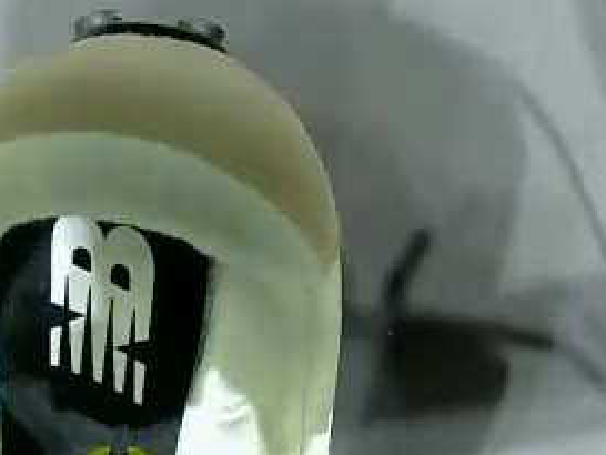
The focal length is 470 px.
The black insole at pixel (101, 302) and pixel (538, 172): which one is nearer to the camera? The black insole at pixel (101, 302)
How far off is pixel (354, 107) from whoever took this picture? 6.8 inches
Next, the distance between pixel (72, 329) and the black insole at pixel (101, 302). 0.4 inches
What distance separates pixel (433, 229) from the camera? 7.6 inches
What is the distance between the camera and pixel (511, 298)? 8.4 inches
